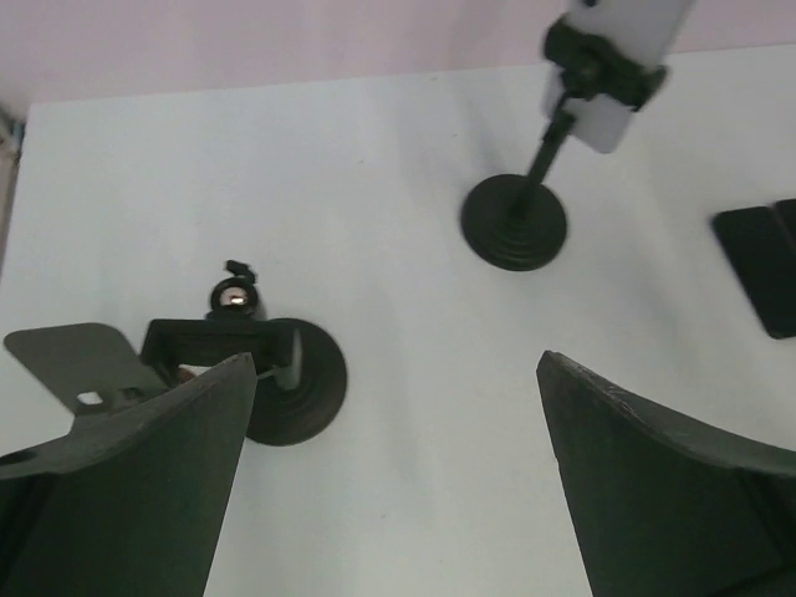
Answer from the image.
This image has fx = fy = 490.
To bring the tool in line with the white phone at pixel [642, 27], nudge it right.
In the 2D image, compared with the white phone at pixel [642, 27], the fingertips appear lower.
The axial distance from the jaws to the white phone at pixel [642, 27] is 23.8 cm.
